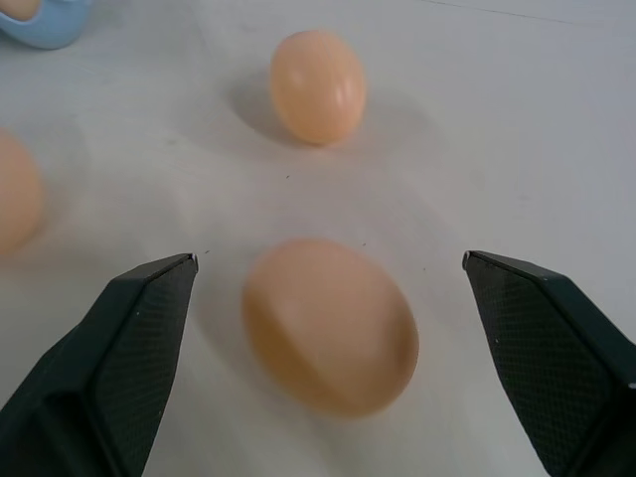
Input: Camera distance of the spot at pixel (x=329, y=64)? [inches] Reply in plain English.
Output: The spot at pixel (x=329, y=64) sits about 5.8 in away.
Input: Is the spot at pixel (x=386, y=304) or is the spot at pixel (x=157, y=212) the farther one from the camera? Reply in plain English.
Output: The spot at pixel (x=157, y=212) lies farther out.
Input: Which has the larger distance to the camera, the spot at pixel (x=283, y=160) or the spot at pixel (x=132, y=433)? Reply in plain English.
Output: The spot at pixel (x=283, y=160) is deeper.
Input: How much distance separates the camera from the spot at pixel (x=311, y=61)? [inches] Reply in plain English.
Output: The depth is 5.8 in.
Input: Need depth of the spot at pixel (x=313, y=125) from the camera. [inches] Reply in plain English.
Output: Around 6.1 in.
